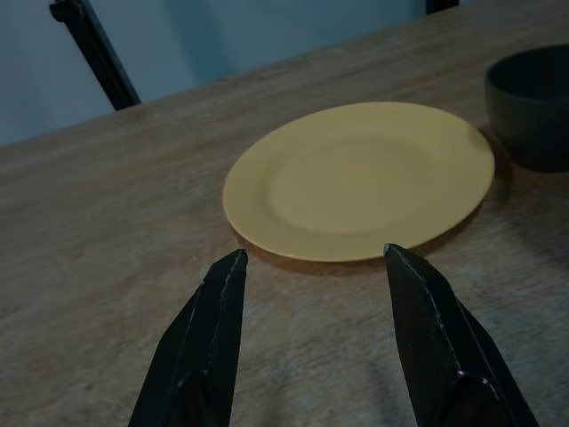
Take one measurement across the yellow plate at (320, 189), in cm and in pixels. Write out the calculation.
True size ≈ 19.7 cm
Endpoints: (223, 209), (493, 154)
Apparent size = sqrt((493 - 223)^2 + (209 - 154)^2) = 276 px
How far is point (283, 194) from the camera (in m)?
0.298
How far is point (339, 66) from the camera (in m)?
0.495
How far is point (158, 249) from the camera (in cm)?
27.4
